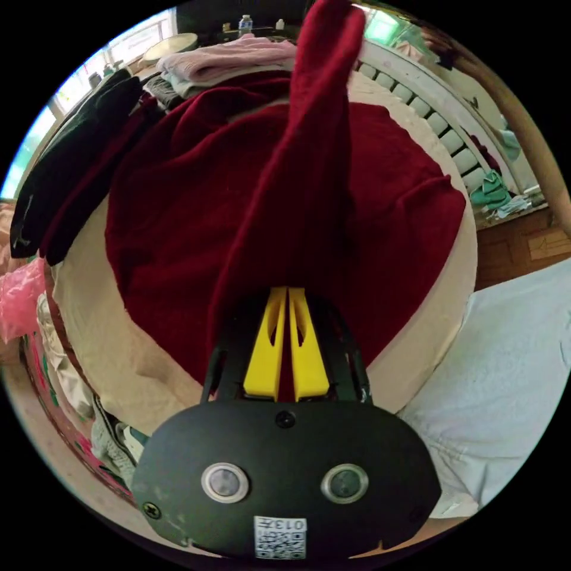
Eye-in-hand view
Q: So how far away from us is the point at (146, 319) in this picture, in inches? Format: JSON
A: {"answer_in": 6.3}
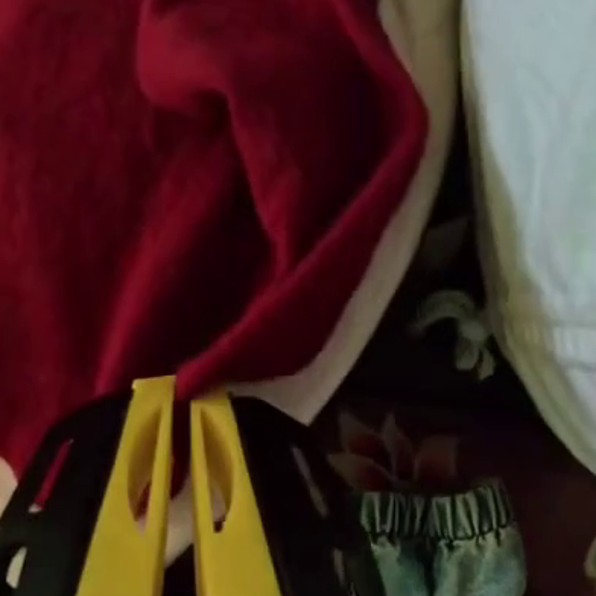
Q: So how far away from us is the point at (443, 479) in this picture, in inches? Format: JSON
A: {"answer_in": 12.9}
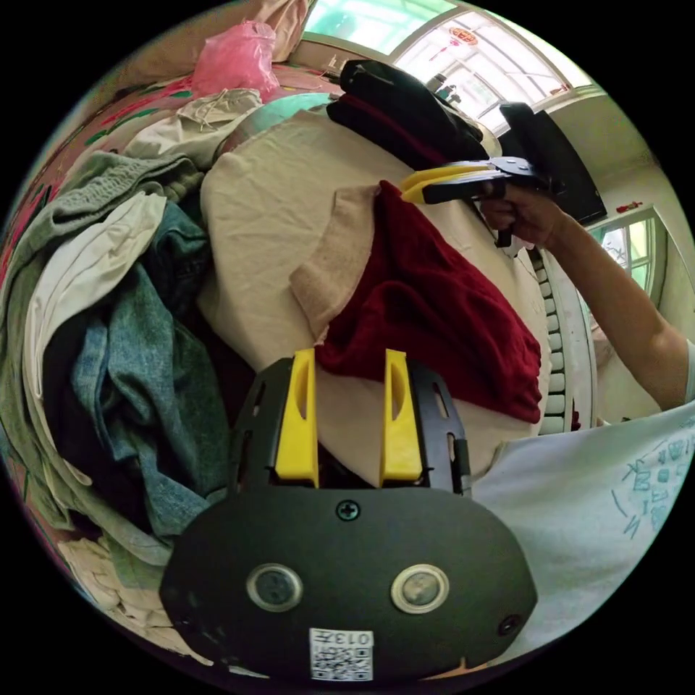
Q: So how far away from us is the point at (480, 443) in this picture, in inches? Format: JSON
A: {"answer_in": 13.2}
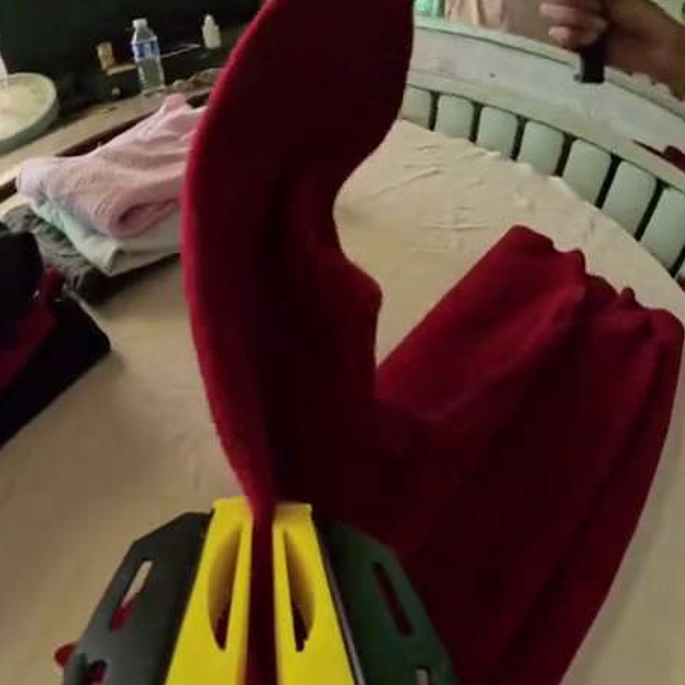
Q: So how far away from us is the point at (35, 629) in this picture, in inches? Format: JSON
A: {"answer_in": 8.2}
